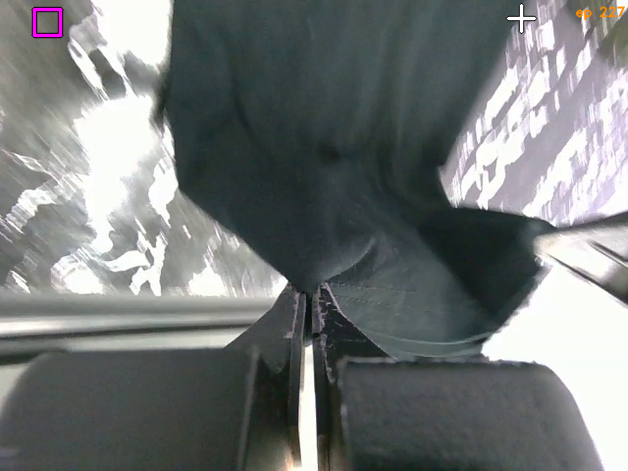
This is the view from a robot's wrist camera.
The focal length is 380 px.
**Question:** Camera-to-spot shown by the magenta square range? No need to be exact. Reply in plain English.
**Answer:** The spot shown by the magenta square has a depth from the camera of 16 centimeters.

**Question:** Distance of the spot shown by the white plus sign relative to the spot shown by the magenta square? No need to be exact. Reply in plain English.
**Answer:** Going straight from the spot shown by the magenta square to the spot shown by the white plus sign covers 31 centimeters.

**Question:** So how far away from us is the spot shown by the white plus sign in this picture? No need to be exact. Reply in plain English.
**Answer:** From the look of it, the spot shown by the white plus sign is 29 centimeters from the camera.

